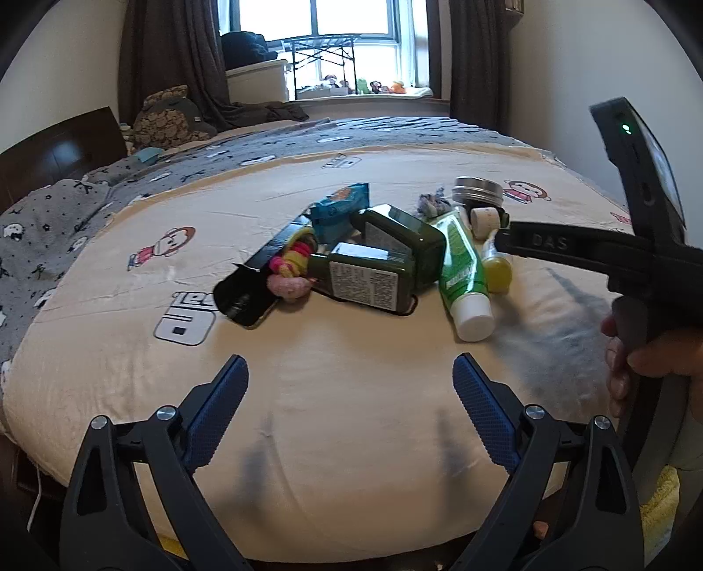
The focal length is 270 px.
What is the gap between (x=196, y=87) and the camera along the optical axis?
1.078 m

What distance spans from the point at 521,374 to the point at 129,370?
0.295 meters

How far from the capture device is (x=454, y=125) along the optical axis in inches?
35.97

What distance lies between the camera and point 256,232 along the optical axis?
0.309m

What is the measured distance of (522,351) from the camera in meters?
0.155

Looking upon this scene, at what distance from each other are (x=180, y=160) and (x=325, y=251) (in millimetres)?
972

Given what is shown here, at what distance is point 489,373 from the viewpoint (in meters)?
0.147

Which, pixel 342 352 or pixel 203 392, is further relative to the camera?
pixel 342 352

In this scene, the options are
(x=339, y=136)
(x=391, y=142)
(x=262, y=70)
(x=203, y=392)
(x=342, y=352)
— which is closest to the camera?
(x=203, y=392)

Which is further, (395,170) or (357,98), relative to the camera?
(357,98)

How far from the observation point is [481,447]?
4.62 inches

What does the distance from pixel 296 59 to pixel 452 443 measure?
2229mm

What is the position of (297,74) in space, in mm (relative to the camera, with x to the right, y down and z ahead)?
(-431, -1681, 1672)

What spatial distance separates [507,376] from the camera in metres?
0.144

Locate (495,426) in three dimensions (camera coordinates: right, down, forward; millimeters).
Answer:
(47, 47, 71)

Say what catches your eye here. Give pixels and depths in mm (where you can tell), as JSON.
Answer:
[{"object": "cream bed sheet", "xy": [351, 374], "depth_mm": 159}, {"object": "grey patterned blanket", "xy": [66, 207]}, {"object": "blue wrapper", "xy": [338, 209], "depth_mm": 249}, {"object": "green tube", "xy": [463, 272], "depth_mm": 190}, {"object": "dark headboard", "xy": [52, 154]}, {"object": "black packet", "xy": [259, 281], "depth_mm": 192}]

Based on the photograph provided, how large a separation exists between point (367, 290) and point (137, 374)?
7.81 inches

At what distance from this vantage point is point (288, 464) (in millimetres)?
119
